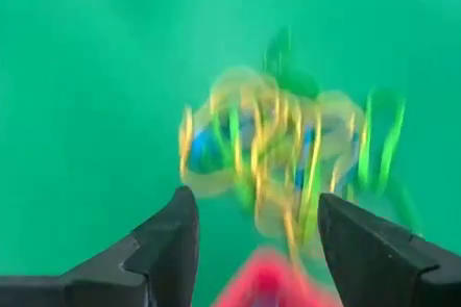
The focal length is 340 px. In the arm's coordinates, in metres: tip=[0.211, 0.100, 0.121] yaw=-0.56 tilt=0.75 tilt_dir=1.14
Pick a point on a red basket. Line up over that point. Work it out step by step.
Red basket: at (265, 282)
Where the gripper would land: (270, 244)
Gap right in the picture ≈ -0.003 m
Gap up in the picture ≈ -0.024 m
Picture right, in the arm's axes = (cos(yaw), sin(yaw)) = (cos(-0.56), sin(-0.56)) = (0.847, -0.531)
Picture up, in the arm's axes = (-sin(yaw), cos(yaw)) = (0.531, 0.847)
Move = gap right × picture right + gap up × picture up = -0.003 × (0.847, -0.531) + (-0.024) × (0.531, 0.847) = (-0.015, -0.019) m
Target = tip + move = (0.211, 0.100) + (-0.015, -0.019) = (0.196, 0.081) m
Length of the move = √((-0.015)² + (-0.019)²) = 0.024 m
Lined up already (within 0.02 m)? 0.024 ≥ 0.02, so no
